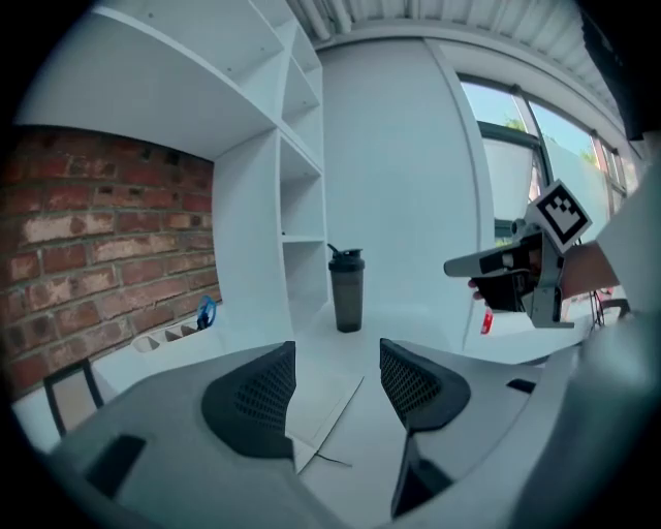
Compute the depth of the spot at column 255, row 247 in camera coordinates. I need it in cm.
I'd estimate 31.9 centimeters.
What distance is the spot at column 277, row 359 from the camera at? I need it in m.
It's about 0.069 meters away.
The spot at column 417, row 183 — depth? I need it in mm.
The depth is 680 millimeters.
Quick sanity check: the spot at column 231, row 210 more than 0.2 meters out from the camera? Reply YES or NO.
YES
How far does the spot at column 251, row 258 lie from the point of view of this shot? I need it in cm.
Somewhere near 32.7 centimeters.
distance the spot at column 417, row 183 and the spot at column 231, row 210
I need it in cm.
Around 80.2 centimeters.
